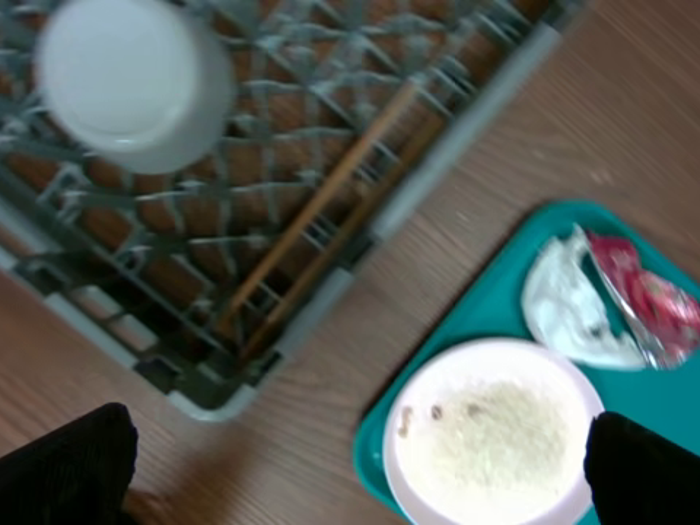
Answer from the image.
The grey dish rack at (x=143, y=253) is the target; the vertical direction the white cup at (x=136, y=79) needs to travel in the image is down.
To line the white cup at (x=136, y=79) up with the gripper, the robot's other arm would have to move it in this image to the right.
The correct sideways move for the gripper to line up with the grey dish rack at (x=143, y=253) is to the left.
